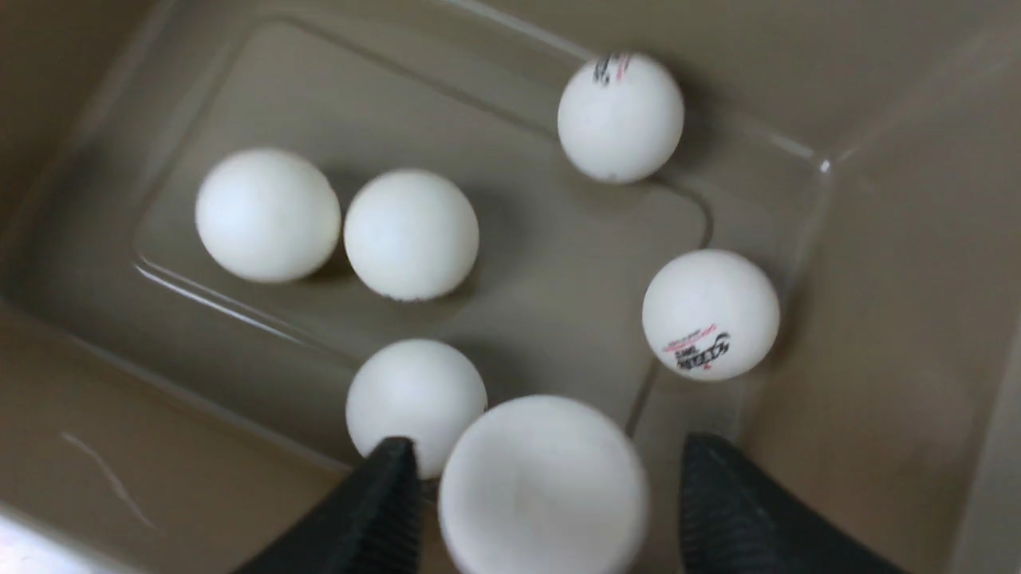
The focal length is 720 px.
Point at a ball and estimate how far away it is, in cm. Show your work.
Location: (711, 308)
Edge pixels: (642, 314), (779, 314)
Size in pixels = 779 − 642 = 137 px
Real size ≈ 3.9 cm
Depth = focal length × real size / size in pixels = 720 × 3.9 / 137 = 20.5 cm
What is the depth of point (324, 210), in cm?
20.6
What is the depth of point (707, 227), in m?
0.248
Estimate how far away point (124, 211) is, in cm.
23.5
